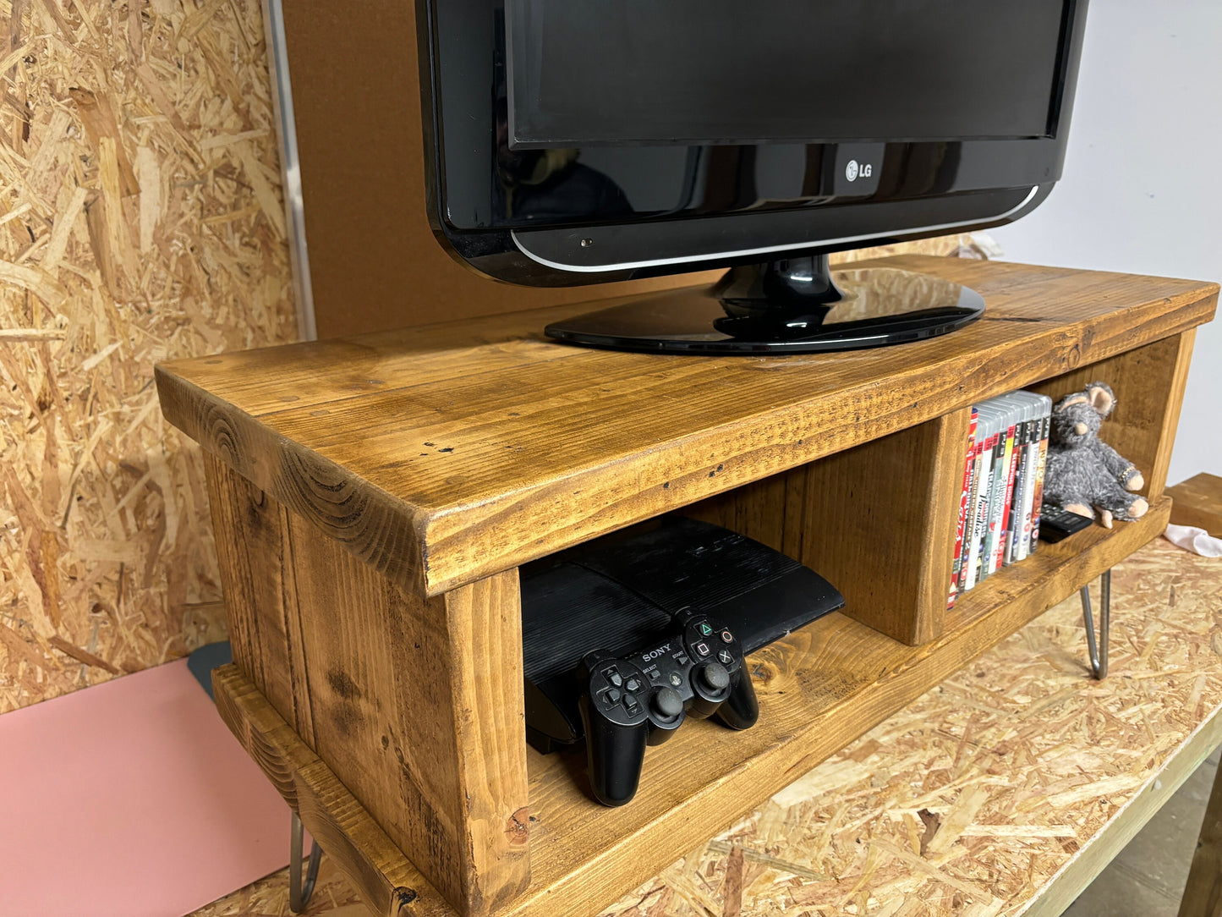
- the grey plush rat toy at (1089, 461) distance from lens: 1.282 meters
